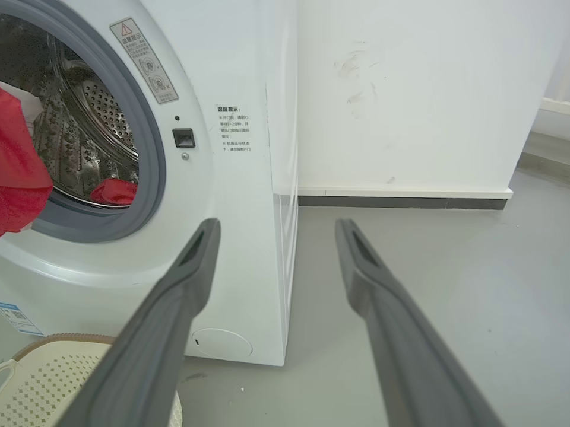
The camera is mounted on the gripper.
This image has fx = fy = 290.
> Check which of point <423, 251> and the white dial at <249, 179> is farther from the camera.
No white dial visible.
